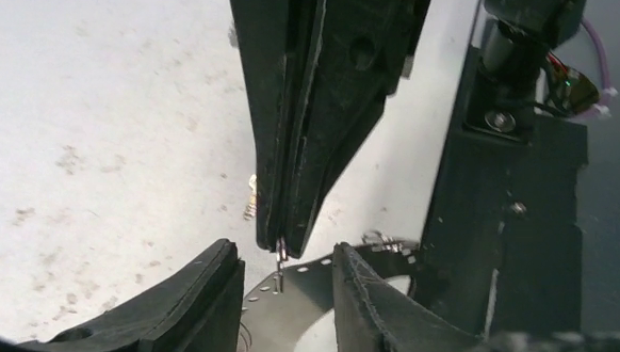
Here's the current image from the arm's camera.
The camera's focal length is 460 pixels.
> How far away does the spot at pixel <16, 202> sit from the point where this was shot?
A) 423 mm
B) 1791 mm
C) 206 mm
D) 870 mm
A
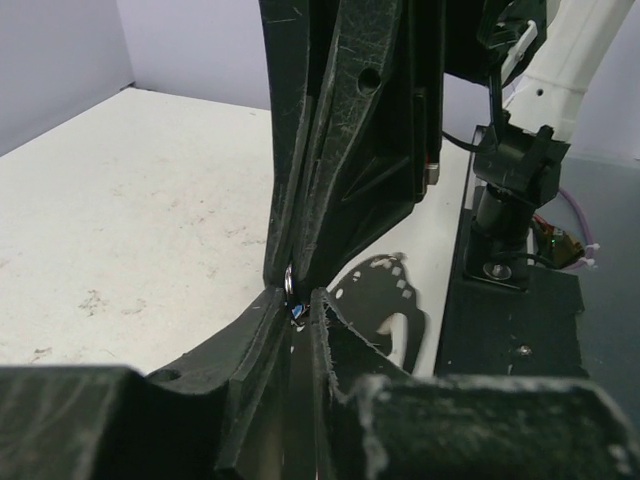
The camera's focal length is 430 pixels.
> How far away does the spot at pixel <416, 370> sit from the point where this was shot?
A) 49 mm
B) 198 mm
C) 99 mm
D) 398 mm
D
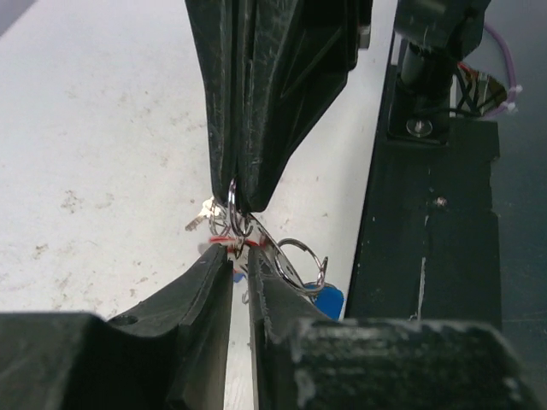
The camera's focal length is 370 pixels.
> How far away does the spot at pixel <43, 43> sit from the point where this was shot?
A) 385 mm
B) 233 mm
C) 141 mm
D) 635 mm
D
